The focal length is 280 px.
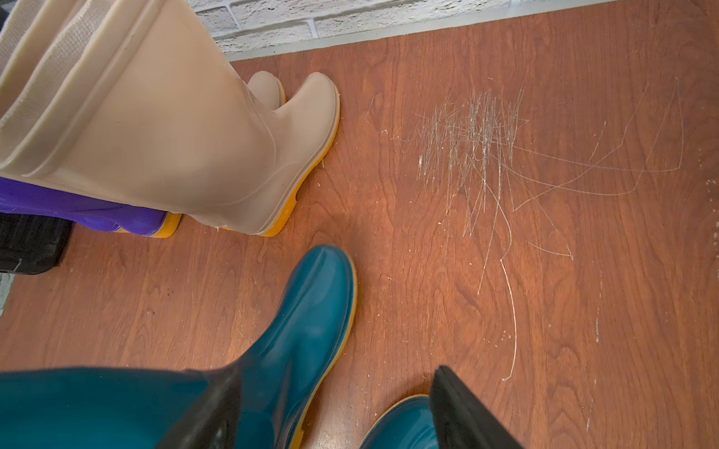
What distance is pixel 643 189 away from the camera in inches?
12.42

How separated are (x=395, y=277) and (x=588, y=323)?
19.2 cm

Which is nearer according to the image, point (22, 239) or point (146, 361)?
point (146, 361)

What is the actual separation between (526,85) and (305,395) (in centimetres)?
43.2

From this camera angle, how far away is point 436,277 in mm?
334

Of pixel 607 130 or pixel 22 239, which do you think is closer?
pixel 607 130

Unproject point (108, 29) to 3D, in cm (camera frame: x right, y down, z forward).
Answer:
(-14.8, -10.7, 15.3)

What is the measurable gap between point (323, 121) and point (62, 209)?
0.334 m

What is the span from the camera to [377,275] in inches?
13.70

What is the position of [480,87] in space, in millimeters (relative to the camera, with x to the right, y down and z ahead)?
(157, -168, 382)

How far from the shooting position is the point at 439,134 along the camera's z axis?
377 mm

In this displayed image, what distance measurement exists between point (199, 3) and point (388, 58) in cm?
30.6

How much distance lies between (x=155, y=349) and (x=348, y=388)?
292 millimetres

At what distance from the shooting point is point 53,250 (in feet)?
1.500

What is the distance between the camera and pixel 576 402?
0.930 feet

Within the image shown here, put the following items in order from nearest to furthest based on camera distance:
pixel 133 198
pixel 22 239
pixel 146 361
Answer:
pixel 133 198
pixel 146 361
pixel 22 239

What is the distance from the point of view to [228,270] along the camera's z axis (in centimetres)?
39.1

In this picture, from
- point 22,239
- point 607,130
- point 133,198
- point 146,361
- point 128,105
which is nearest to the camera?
point 128,105

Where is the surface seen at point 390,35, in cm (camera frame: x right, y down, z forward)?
(4.6, -27.7, 44.6)

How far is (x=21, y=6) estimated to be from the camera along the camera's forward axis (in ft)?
0.607

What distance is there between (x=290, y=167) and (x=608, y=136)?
367mm

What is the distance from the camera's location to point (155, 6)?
166 mm

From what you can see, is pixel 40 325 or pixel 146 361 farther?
pixel 40 325
